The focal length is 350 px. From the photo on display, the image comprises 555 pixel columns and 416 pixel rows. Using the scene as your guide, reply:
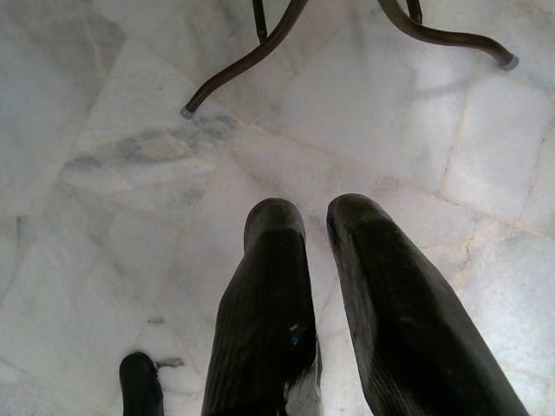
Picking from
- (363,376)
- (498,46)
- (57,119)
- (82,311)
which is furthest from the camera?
(57,119)

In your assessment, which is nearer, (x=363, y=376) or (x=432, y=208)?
(x=363, y=376)

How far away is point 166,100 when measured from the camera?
2.433 feet

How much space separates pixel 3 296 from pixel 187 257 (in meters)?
0.410

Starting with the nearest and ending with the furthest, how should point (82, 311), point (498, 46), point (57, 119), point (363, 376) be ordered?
point (363, 376), point (498, 46), point (82, 311), point (57, 119)

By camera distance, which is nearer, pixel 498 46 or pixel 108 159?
pixel 498 46

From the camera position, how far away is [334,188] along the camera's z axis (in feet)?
2.193

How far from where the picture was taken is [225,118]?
2.346 ft

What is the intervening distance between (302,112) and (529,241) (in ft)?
1.557

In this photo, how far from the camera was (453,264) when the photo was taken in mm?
618

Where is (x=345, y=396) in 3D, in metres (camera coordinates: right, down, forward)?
(0.121, 0.334, 0.609)

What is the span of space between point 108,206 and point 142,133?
0.170 m

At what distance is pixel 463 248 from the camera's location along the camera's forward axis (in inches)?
24.40

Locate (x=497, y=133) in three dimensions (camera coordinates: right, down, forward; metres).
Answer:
(0.408, -0.134, 0.639)

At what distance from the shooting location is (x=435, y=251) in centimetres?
62.5

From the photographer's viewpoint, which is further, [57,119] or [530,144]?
[57,119]

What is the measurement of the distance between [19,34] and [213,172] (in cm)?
65.8

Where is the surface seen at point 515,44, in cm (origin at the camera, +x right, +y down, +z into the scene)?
(45.5, -30.9, 65.8)

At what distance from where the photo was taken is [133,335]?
67.5cm

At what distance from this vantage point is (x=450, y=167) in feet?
2.106

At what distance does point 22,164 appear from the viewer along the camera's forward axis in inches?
30.86

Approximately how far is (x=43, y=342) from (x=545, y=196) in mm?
995

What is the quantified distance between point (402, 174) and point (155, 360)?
23.14 inches
